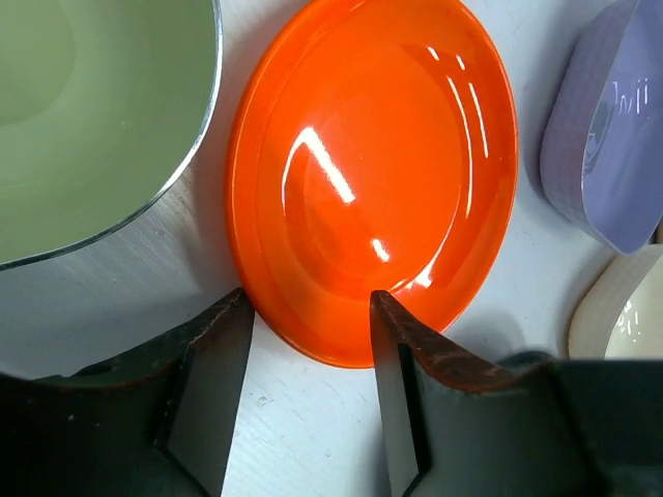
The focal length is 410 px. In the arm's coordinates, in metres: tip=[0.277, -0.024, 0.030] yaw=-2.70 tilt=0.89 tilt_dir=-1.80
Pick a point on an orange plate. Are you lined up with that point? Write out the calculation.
Orange plate: at (374, 177)
Going straight down, the gripper lands at: (297, 292)
Gap right in the picture ≈ 0.041 m
Gap up in the picture ≈ 0.043 m
Picture right, in the arm's axes = (cos(yaw), sin(yaw)) = (cos(-2.70), sin(-2.70)) = (-0.904, -0.427)
Picture up, in the arm's axes = (-sin(yaw), cos(yaw)) = (0.427, -0.904)
Move = gap right × picture right + gap up × picture up = 0.041 × (-0.904, -0.427) + 0.043 × (0.427, -0.904) = (-0.019, -0.056) m
New position = tip + move = (0.277, -0.024) + (-0.019, -0.056) = (0.258, -0.080) m
Length of the move = √((-0.019)² + (-0.056)²) = 0.059 m
Lined up (within 0.02 m)? 0.059 ≥ 0.02, so no
